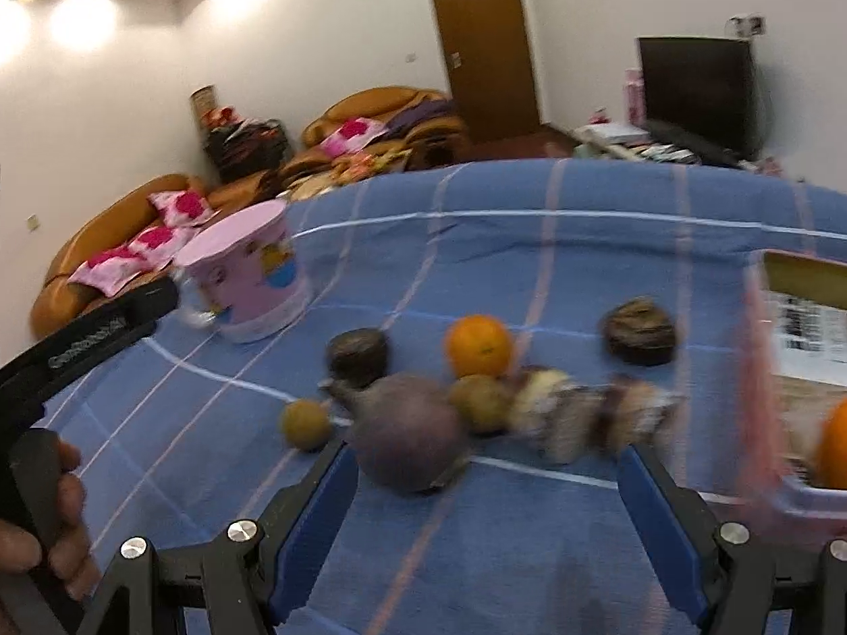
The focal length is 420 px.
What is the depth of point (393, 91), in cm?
331.8
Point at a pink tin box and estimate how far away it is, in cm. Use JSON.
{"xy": [819, 509], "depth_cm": 8.7}
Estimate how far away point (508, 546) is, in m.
0.142
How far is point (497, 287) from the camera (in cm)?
27.4
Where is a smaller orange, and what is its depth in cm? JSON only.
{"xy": [478, 345], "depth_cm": 19.6}
